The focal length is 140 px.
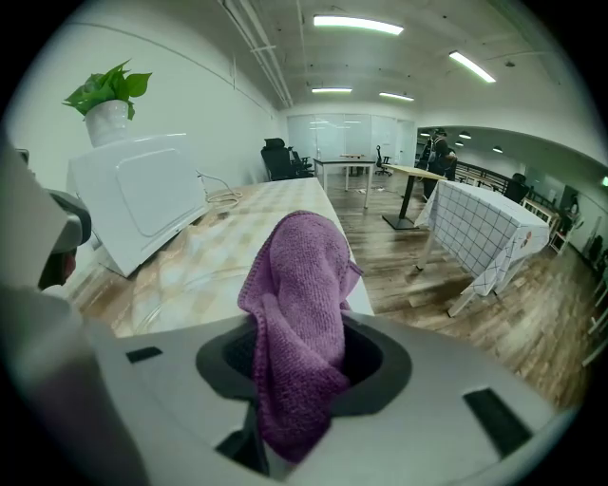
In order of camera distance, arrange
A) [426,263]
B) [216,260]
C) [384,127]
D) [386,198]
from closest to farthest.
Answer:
[216,260] → [426,263] → [386,198] → [384,127]

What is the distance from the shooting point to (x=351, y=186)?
343.4cm

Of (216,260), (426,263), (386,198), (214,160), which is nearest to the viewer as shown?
(216,260)

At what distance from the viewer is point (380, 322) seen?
66mm

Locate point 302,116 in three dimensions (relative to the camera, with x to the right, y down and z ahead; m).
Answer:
(-0.001, -4.365, 4.084)

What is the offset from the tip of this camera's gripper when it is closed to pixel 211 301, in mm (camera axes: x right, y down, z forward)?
(-103, 20, 42)

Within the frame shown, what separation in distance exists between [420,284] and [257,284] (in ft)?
4.396

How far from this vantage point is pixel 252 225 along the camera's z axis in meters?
0.319

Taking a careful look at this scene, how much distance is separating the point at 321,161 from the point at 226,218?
1900mm

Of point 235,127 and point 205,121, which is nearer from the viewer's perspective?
point 205,121

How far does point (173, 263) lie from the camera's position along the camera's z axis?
0.711 ft

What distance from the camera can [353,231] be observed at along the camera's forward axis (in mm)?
1678

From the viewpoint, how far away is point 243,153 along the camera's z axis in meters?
2.050

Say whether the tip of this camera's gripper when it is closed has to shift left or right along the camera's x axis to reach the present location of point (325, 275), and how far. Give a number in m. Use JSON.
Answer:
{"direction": "right", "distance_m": 0.019}

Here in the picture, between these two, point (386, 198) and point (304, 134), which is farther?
point (304, 134)

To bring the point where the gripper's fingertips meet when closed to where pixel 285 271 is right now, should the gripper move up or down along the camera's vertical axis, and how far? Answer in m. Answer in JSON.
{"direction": "up", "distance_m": 0.036}

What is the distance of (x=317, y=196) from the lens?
0.461 metres

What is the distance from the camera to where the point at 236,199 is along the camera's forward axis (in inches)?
20.59

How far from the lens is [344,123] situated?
4.071 meters

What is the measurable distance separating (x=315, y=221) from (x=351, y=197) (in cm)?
289.4

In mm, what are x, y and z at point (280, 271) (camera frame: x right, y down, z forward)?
(-13, 18, 80)

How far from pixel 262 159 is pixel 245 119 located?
3.341ft

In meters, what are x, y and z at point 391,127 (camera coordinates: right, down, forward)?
(3.136, -3.985, 3.769)

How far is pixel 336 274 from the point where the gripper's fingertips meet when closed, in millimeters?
50

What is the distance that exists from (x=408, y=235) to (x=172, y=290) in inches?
78.15

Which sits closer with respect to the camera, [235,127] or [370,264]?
[370,264]

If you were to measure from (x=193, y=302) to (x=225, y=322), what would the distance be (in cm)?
12.0
